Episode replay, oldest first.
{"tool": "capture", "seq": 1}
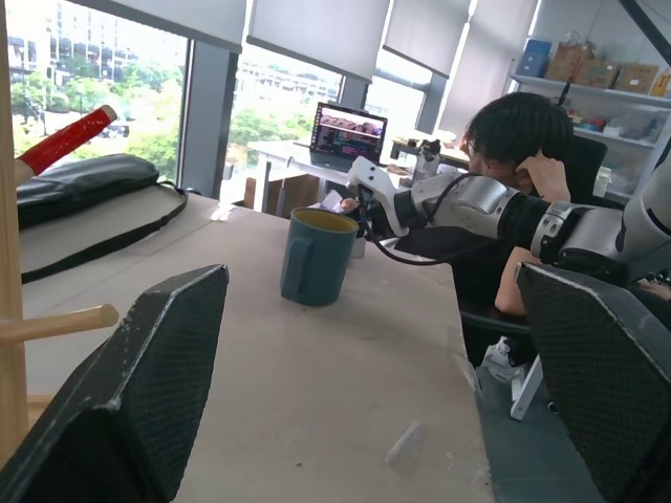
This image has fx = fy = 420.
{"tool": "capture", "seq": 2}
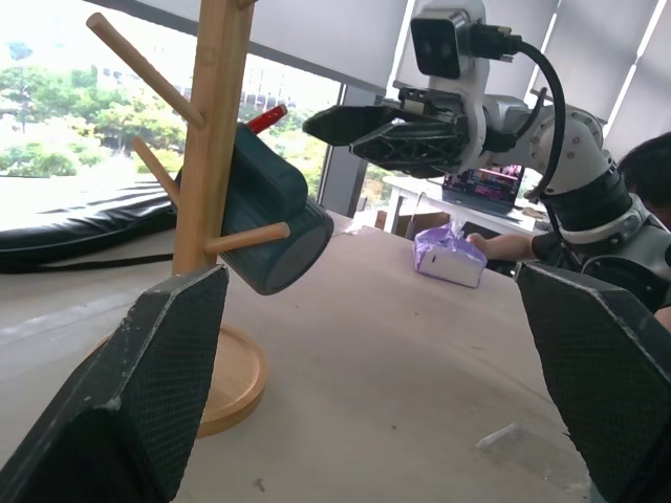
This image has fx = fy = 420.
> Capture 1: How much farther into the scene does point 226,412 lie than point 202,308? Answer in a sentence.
Point 226,412 sits 0.211 m further back.
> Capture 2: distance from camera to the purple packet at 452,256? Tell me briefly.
Somewhere near 0.619 m.
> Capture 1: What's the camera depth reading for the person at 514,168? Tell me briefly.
Somewhere near 0.924 m.
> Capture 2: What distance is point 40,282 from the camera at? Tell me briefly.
Looks like 0.373 m.
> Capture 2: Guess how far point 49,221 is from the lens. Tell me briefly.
Close to 0.425 m.
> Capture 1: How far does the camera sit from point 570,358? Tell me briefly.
Around 0.076 m.
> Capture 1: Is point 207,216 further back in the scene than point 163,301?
Yes.
